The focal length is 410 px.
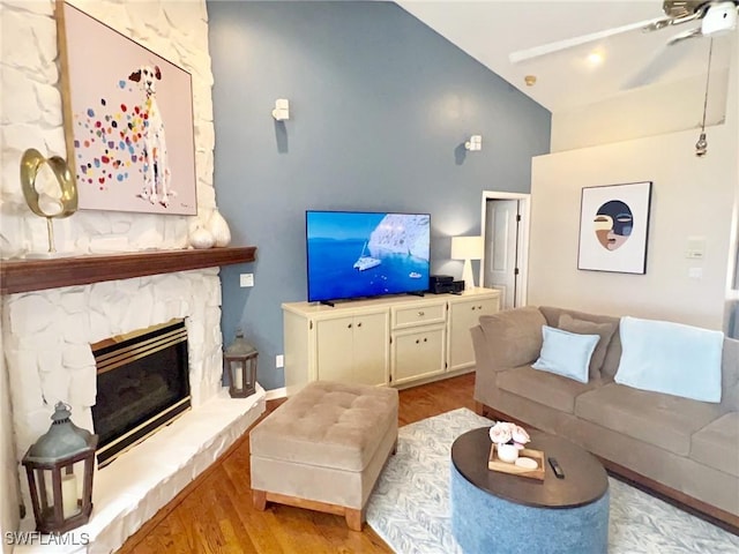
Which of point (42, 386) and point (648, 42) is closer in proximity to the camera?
point (42, 386)

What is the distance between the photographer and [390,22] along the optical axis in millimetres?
3996

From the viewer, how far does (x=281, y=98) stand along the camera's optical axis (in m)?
3.45

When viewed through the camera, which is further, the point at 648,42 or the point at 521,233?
the point at 521,233

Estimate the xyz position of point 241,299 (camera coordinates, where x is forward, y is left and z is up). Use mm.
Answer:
(3438, 1062, -187)

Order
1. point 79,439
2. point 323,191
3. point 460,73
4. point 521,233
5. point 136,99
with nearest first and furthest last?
1. point 79,439
2. point 136,99
3. point 323,191
4. point 460,73
5. point 521,233

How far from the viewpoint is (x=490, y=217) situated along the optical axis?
5559mm

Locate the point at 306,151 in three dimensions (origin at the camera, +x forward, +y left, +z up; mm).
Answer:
(3627, 553, 1101)

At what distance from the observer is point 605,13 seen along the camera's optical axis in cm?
354

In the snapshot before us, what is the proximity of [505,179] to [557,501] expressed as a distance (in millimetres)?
4105

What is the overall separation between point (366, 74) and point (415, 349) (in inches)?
104

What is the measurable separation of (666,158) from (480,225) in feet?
6.17

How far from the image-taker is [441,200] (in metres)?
4.53

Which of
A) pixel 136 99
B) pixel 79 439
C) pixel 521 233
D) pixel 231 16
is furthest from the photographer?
pixel 521 233

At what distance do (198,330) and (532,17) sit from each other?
3966 mm

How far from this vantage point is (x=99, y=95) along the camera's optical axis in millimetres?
2158

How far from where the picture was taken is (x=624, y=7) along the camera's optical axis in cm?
346

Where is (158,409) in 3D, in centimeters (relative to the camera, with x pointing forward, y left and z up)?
(268, 137, -86)

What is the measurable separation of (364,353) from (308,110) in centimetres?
217

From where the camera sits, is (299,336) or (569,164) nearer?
(299,336)

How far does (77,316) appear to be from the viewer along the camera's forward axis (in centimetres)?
208

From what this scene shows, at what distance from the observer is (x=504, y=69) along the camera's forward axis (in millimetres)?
4691

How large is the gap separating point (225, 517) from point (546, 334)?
2412mm
